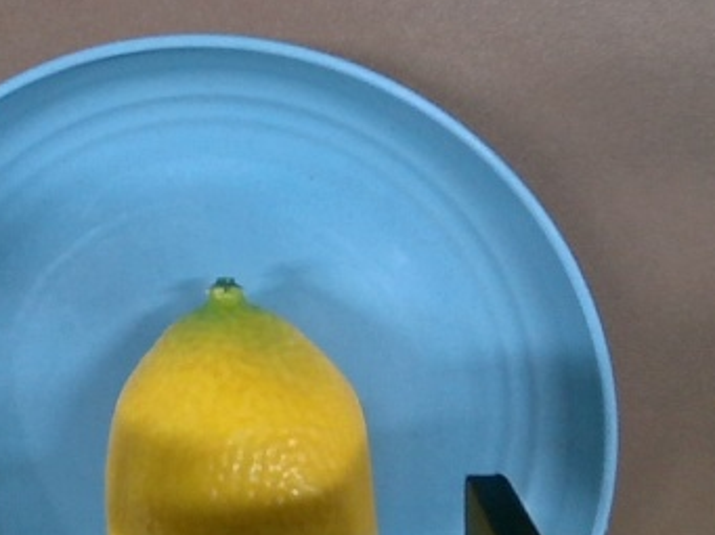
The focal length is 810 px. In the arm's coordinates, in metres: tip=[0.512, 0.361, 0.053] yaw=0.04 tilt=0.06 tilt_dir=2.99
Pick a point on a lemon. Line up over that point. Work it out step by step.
Lemon: at (240, 515)
Spot straight below the gripper: (228, 487)
Gap right in the picture ≈ 0.003 m
Gap up in the picture ≈ 0.000 m
Picture right, in the arm's axes = (cos(yaw), sin(yaw)) = (cos(0.04), sin(0.04)) = (0.999, 0.040)
Picture up, in the arm's axes = (-sin(yaw), cos(yaw)) = (-0.040, 0.999)
Move = gap right · picture right + gap up · picture up = 0.003 · (0.999, 0.040) + 0.000 · (-0.040, 0.999) = (0.003, 0.000) m
Goal = tip + move = (0.512, 0.361) + (0.003, 0.000) = (0.515, 0.361) m
Length of the move = √(0.003² + 0.000²) = 0.003 m
Lined up already (within 0.02 m)? 0.003 < 0.02, so yes
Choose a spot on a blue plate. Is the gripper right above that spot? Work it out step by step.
Blue plate: at (443, 208)
Spot straight below the gripper: (228, 487)
Gap right in the picture ≈ 0.048 m
Gap up in the picture ≈ 0.052 m
Picture right, in the arm's axes = (cos(yaw), sin(yaw)) = (cos(0.04), sin(0.04)) = (0.999, 0.040)
Picture up, in the arm's axes = (-sin(yaw), cos(yaw)) = (-0.040, 0.999)
Move = gap right · picture right + gap up · picture up = 0.048 · (0.999, 0.040) + 0.052 · (-0.040, 0.999) = (0.046, 0.054) m
Goal = tip + move = (0.512, 0.361) + (0.046, 0.054) = (0.558, 0.415) m
Length of the move = √(0.046² + 0.054²) = 0.071 m
Lined up (within 0.02 m)? 0.071 ≥ 0.02, so no
